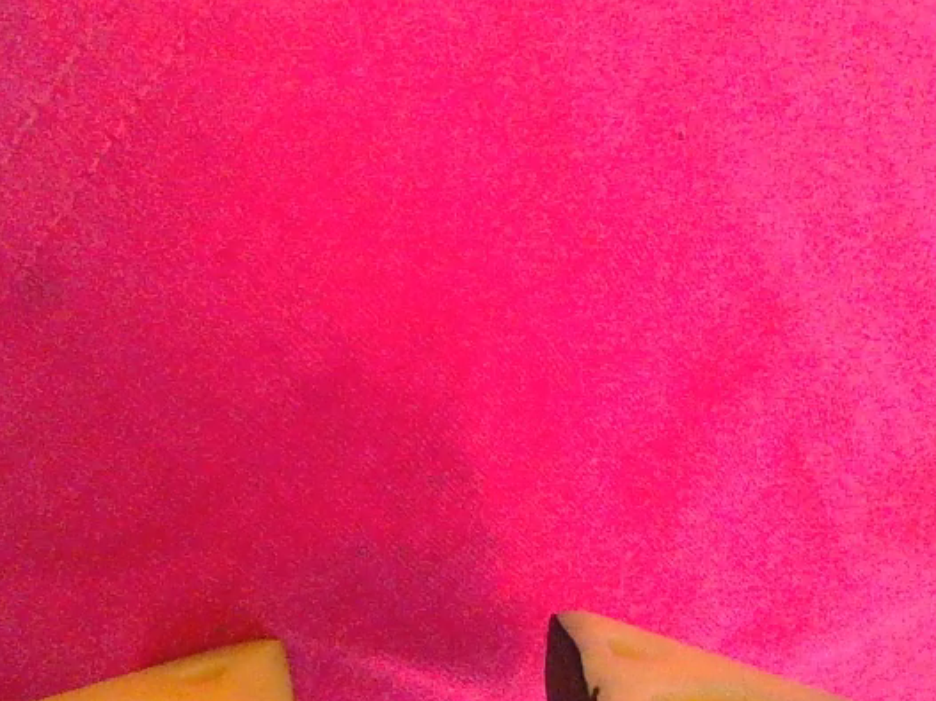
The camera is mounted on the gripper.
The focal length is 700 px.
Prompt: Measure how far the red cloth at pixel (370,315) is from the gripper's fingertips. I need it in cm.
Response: 4.5

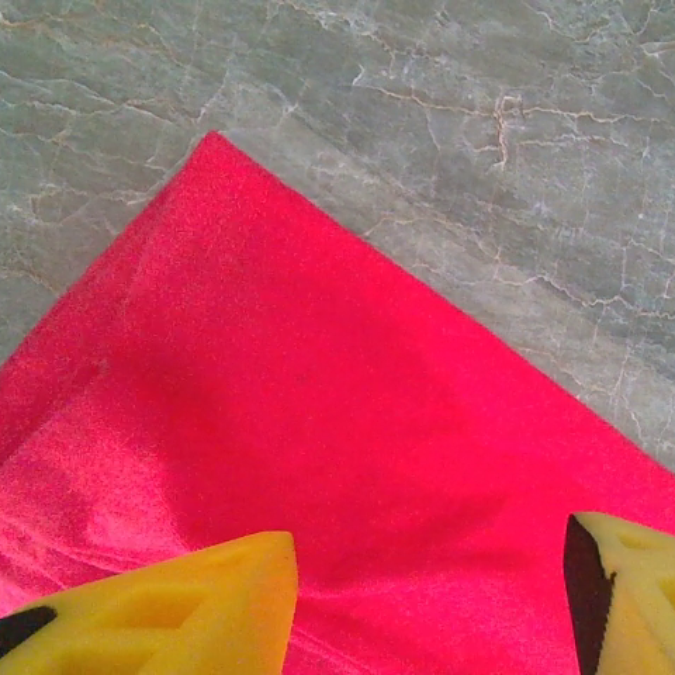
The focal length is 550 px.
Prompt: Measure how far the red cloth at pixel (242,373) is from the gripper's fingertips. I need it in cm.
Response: 8.4

